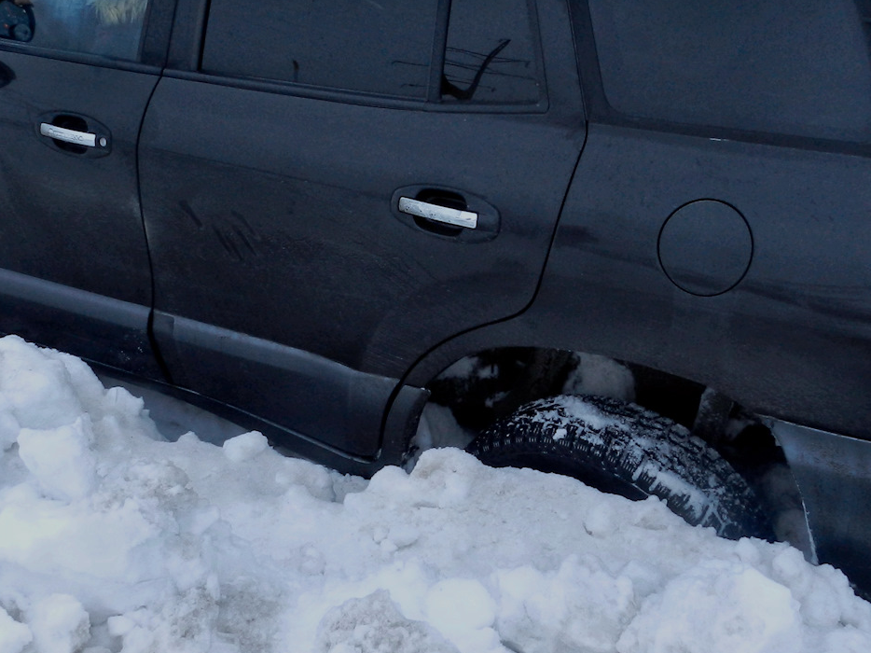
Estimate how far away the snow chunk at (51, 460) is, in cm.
266.4
